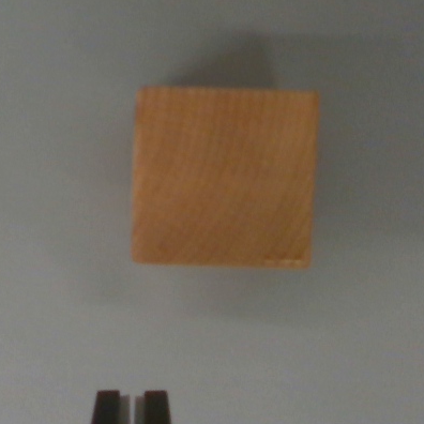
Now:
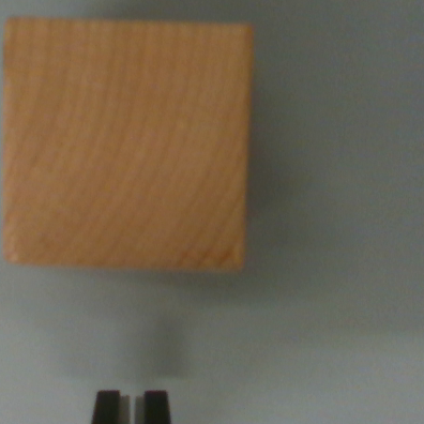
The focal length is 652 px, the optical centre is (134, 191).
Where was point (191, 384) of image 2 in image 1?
[255, 359]
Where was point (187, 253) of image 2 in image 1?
[268, 256]
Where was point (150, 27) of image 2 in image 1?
[243, 92]
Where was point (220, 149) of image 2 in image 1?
[293, 180]
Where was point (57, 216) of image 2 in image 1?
[173, 229]
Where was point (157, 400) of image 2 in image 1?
on the gripper
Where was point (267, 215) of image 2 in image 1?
[316, 226]
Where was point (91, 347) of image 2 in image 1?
[176, 329]
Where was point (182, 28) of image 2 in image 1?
[266, 93]
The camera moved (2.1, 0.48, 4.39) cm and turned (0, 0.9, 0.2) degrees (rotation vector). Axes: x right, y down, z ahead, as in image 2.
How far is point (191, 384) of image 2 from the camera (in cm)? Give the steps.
Same point in image 1: (255, 359)
Lens distortion: small
With the camera's turn undone = (255, 359) rotated by (0, -0.9, -0.2) degrees = (245, 358)
Parallax in x = 245 − 191 = 54 px
Pixels from centre = 245 − 134 = 111 px
Depth = (focal length × move right − pixels from centre × move ahead) / parallax = (652 × 2.1 − 111 × 4.39) / 54 = (1369.2 − 487.29) / 54 = 881.91 / 54 = 16.3 cm
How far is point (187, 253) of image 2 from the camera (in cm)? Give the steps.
Same point in image 1: (268, 256)
Lens distortion: small
With the camera's turn undone = (268, 256) rotated by (0, -0.9, -0.2) degrees = (258, 255)
Parallax in x = 258 − 187 = 71 px
Pixels from centre = 258 − 134 = 124 px
Depth = (focal length × move right − pixels from centre × move ahead) / parallax = (652 × 2.1 − 124 × 4.39) / 71 = (1369.2 − 544.36) / 71 = 824.84 / 71 = 11.6 cm
